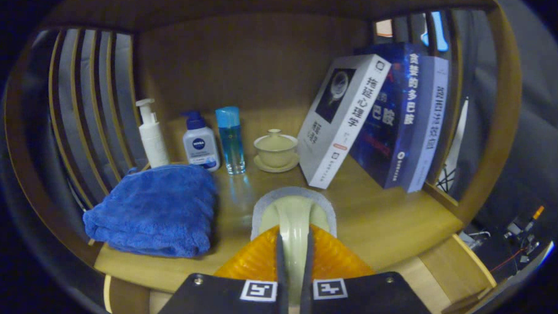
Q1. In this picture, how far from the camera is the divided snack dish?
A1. Not in the image.

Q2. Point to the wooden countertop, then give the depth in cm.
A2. <390, 216>, 25.1cm

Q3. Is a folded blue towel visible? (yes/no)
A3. Yes.

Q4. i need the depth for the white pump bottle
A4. 30.1cm.

